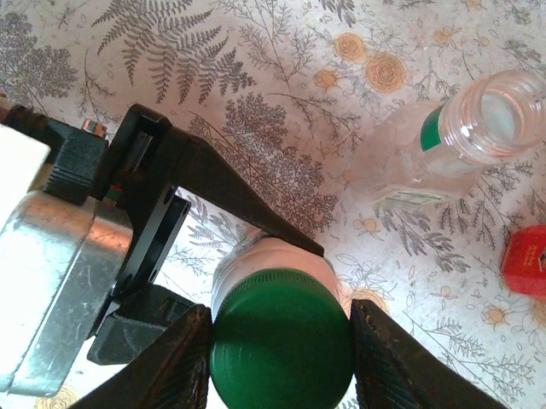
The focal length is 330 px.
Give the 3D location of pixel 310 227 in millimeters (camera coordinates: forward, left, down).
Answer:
(293, -31, 18)

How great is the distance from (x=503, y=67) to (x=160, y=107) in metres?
0.324

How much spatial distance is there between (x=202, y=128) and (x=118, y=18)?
0.431ft

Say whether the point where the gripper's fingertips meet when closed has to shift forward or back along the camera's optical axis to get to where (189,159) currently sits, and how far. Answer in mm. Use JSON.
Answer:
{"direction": "forward", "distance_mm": 35}

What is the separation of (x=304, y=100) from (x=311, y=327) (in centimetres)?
25.2

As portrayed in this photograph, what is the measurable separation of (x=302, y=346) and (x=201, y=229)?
0.215 metres

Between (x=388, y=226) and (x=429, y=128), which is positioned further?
(x=388, y=226)

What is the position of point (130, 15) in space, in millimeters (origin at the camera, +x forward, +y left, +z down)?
(304, 133, -178)

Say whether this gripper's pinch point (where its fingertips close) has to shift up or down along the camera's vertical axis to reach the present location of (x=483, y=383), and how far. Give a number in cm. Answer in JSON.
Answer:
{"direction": "down", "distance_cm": 12.1}

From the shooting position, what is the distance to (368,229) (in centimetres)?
29.4

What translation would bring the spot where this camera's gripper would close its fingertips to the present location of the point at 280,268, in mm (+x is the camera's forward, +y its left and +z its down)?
(4, 0, -14)

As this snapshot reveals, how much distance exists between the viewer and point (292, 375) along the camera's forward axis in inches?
3.40

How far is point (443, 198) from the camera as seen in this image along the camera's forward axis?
0.214 meters

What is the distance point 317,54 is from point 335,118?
6.2 cm

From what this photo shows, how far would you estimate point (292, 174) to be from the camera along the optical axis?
29.6 cm

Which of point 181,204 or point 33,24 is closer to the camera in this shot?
point 181,204

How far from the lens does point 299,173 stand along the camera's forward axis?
11.68 inches

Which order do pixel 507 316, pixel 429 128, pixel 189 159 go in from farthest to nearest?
pixel 507 316 → pixel 429 128 → pixel 189 159

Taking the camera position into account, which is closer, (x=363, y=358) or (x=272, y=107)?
(x=363, y=358)

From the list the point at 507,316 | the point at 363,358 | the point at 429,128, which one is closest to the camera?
the point at 363,358

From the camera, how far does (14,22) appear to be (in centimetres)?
30.0

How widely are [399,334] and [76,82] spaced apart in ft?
1.105

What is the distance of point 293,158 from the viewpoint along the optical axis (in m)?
0.298

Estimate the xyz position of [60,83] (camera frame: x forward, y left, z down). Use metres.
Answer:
(0.297, 0.193, -0.113)

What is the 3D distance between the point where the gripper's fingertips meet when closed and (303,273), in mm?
15

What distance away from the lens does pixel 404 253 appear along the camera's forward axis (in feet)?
0.963

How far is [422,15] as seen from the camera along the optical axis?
31.4 cm
